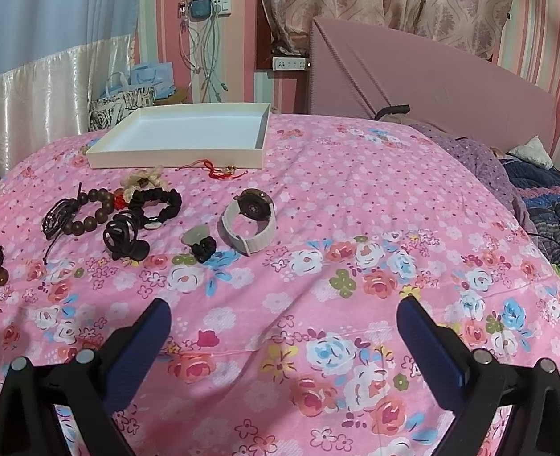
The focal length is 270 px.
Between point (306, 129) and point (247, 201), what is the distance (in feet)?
0.955

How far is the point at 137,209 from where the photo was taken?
30.3 cm

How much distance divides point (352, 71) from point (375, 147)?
2.412ft

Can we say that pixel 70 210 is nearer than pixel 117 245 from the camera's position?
No

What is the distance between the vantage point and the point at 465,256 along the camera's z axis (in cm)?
28.5

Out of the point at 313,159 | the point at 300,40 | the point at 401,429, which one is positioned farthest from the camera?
the point at 300,40

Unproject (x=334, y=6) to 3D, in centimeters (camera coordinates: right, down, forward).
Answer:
(23.5, -95.0, 87.9)

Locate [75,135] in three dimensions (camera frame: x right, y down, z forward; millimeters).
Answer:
(-594, -260, 597)

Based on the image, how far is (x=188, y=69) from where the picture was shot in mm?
1031

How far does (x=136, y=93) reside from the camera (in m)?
0.724

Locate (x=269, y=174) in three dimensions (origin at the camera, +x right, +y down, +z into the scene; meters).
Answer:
(-0.016, -0.080, 0.406)

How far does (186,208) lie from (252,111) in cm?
34.5

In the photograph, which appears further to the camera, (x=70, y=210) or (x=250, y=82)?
(x=250, y=82)

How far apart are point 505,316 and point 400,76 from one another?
116.4 centimetres

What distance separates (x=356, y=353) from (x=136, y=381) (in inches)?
7.02

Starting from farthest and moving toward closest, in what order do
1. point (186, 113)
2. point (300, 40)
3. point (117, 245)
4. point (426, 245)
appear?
point (300, 40), point (186, 113), point (426, 245), point (117, 245)

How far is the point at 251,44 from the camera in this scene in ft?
3.245

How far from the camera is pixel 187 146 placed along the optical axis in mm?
472

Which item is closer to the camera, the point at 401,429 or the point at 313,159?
the point at 401,429

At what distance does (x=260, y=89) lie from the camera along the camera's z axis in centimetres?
113.5

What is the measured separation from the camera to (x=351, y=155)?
45.3 centimetres

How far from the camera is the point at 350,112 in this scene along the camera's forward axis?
1.095 m

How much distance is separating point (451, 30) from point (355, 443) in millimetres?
1637
